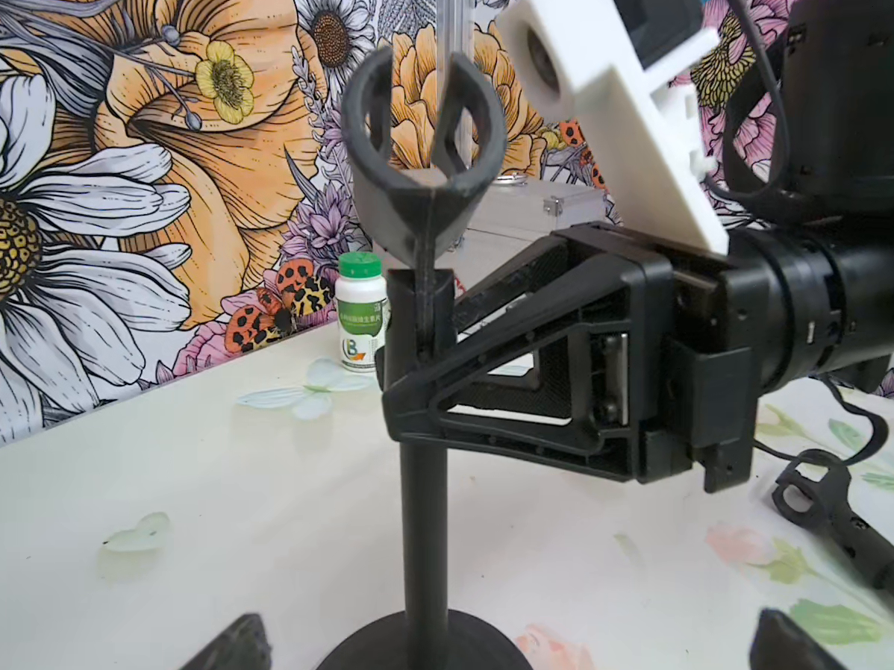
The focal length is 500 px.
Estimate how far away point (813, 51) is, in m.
0.165
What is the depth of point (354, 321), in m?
0.488
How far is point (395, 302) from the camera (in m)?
0.143
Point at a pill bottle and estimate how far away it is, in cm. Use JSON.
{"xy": [360, 294], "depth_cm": 48.0}
